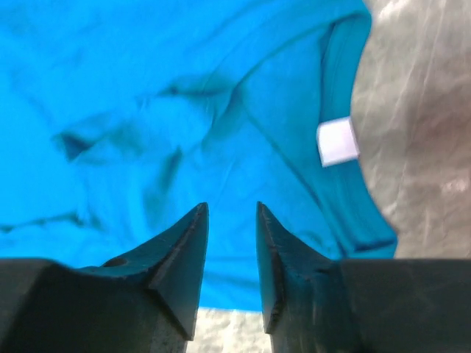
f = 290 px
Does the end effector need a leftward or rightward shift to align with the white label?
Right, that's it.
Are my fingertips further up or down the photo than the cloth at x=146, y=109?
The fingertips are further down in the photo.
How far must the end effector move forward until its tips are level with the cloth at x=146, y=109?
Approx. 8.9 cm.
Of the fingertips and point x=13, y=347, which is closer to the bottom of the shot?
Point x=13, y=347 is nearer the bottom of the shot than the fingertips.
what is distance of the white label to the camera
I'd say 18.6 cm.
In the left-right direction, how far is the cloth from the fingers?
Roughly 6.5 cm left.
